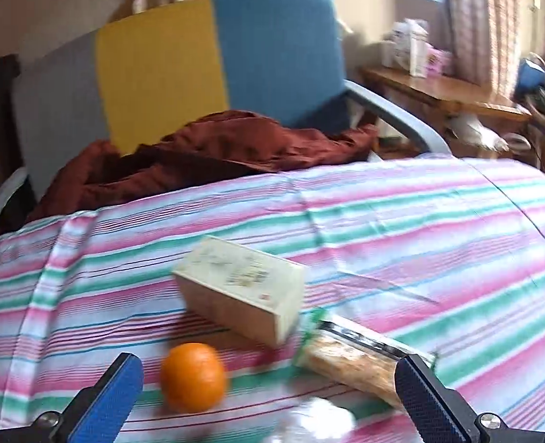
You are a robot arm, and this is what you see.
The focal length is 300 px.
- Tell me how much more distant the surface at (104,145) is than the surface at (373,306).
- 0.315 m.
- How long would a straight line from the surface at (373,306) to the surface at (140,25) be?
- 0.970 m.
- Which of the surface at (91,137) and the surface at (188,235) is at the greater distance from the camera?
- The surface at (91,137).
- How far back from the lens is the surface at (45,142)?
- 0.794 m.
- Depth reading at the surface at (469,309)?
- 0.233 m.
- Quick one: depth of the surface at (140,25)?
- 0.724 m.
